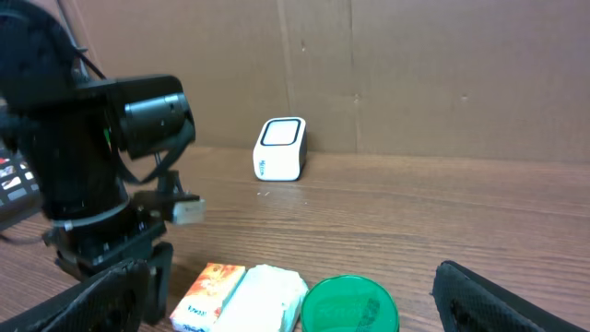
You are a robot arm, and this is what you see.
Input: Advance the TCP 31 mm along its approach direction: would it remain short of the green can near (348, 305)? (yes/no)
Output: yes
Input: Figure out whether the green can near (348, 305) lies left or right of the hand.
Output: Right!
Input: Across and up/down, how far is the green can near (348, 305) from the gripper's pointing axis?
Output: Right by 39 mm / down by 102 mm
